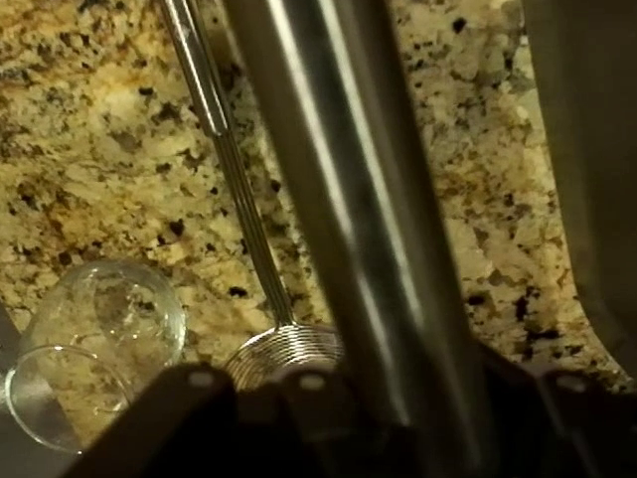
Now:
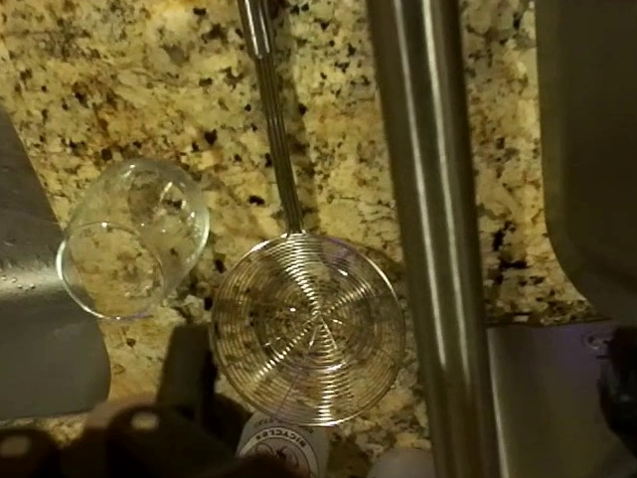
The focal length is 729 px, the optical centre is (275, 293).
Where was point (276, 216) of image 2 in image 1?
[262, 307]
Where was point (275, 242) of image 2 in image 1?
[265, 337]
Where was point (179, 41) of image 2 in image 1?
[127, 126]
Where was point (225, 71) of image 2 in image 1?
[183, 153]
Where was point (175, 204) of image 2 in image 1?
[146, 305]
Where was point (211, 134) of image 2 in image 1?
[177, 224]
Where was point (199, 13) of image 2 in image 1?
[145, 93]
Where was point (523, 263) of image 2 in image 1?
[554, 332]
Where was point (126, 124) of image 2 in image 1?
[82, 223]
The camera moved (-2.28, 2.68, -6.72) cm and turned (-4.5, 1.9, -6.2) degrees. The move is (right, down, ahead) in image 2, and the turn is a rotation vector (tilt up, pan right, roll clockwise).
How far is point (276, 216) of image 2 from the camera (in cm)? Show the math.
In image 1: (262, 307)
Lens distortion: small
Corrected for the turn = (262, 307) rotated by (4.5, -1.9, 6.2) degrees = (239, 247)
Parallax in x = 239 - 276 = -37 px
Pixels from centre = 239 - 275 = -36 px
Depth = (focal length * move right - pixels from centre * move ahead) / parallax = (729 * (-2.28) - (-36) * (-6.72)) / (-37) = (-1662.12 - 241.92) / (-37) = -1904.04 / (-37) = 51.5 cm
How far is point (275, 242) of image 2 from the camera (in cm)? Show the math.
In image 1: (265, 337)
Lens distortion: small
Corrected for the turn = (265, 337) rotated by (4.5, -1.9, 6.2) degrees = (239, 277)
Parallax in x = 239 - 275 = -36 px
Pixels from centre = 239 - 275 = -36 px
Depth = (focal length * move right - pixels from centre * move ahead) / parallax = (729 * (-2.28) - (-36) * (-6.72)) / (-36) = (-1662.12 - 241.92) / (-36) = -1904.04 / (-36) = 52.9 cm
